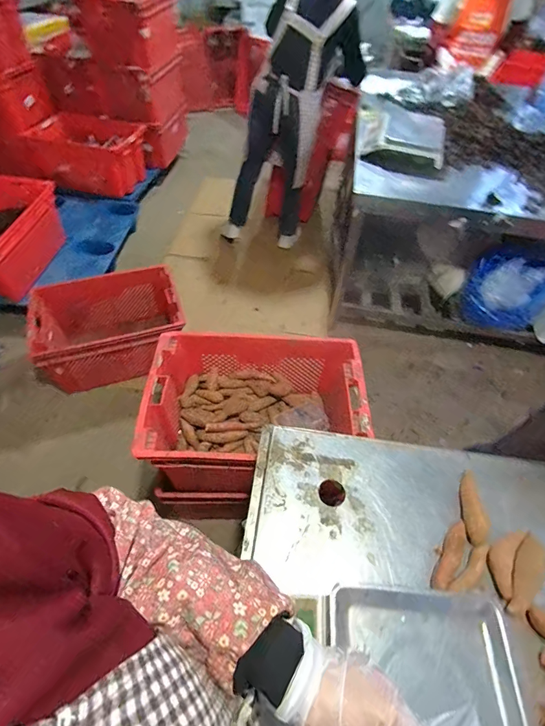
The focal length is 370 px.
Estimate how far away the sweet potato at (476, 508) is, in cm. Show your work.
Opposite edges: (462, 475), (483, 544)
Real size ≈ 13.3 cm
Apparent size = √((483 − 462)² + (544 − 475)²) = 72 px
Distance = focal length × real size ÷ apparent size = 370 × 13.3 ÷ 72 = 68.3 cm
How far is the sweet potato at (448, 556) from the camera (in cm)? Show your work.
Opposite edges: (461, 521), (438, 591)
Real size ≈ 12.5 cm
Apparent size = √((461 − 438)² + (591 − 521)²) = 74 px
Distance = focal length × real size ÷ apparent size = 370 × 12.5 ÷ 74 = 62.5 cm
